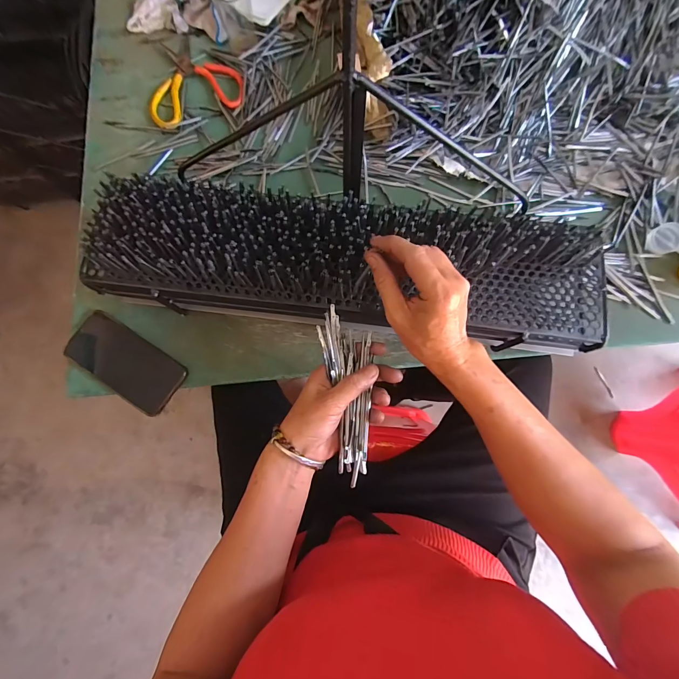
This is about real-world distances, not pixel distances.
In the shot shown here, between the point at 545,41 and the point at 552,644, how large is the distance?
68.0cm

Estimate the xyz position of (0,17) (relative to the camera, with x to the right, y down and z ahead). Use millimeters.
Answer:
(-816, -777, 802)

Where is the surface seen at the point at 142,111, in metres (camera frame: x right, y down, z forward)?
(-0.326, -0.376, 0.549)

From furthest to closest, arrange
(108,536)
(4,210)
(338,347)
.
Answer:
(4,210) → (108,536) → (338,347)

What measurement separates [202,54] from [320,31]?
20.6cm

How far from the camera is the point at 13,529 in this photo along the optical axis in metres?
1.03

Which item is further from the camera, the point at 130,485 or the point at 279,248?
the point at 130,485

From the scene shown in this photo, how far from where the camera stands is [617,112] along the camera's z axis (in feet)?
1.65

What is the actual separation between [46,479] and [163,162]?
3.547 feet

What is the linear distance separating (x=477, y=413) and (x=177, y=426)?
101.3 centimetres

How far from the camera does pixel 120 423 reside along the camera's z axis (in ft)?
3.43

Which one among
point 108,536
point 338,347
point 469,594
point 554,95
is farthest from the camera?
point 108,536

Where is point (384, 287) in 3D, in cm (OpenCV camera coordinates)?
(3.9, -4.5, 28.9)

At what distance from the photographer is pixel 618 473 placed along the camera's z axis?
101.3 cm

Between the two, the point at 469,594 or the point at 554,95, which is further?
the point at 554,95

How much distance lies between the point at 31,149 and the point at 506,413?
1.44 metres

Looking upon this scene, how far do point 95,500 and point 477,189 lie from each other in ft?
4.29

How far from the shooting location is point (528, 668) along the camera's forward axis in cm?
20.1

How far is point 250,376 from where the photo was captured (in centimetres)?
45.8

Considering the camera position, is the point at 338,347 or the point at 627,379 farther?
the point at 627,379

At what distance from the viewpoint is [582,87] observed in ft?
1.57

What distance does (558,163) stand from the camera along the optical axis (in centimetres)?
50.5

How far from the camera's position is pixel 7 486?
3.421 feet
